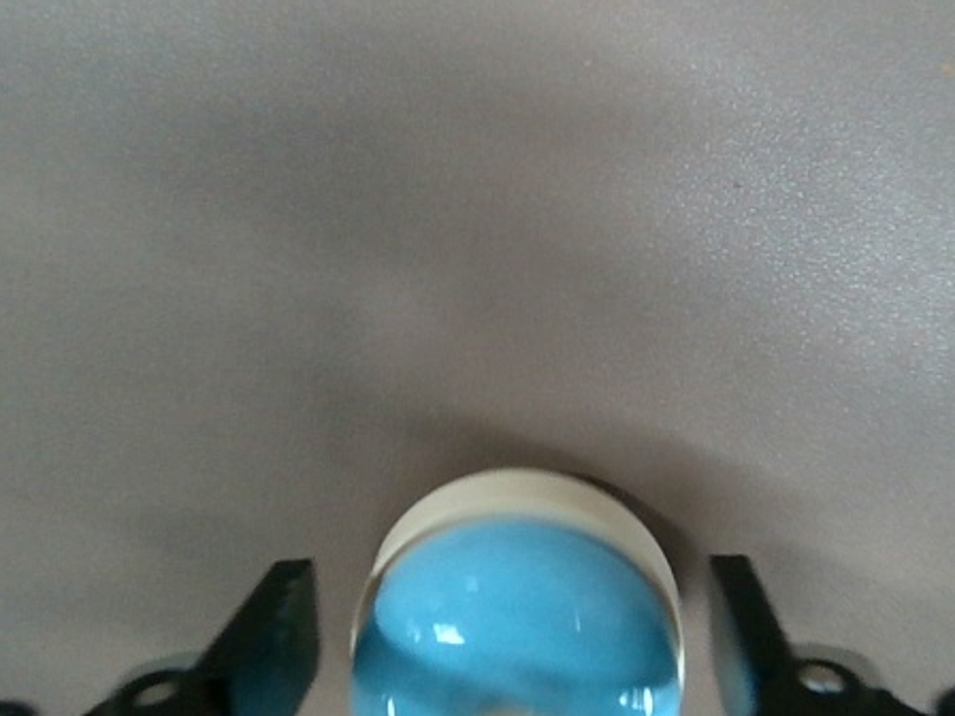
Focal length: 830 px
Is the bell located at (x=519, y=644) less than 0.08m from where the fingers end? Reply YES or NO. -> YES
